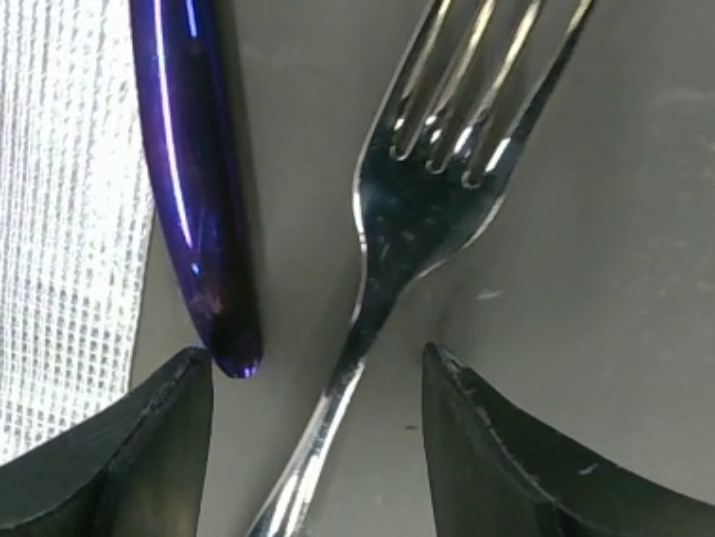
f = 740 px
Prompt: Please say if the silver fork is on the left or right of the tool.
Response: right

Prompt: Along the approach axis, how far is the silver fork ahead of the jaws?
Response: 1.9 cm

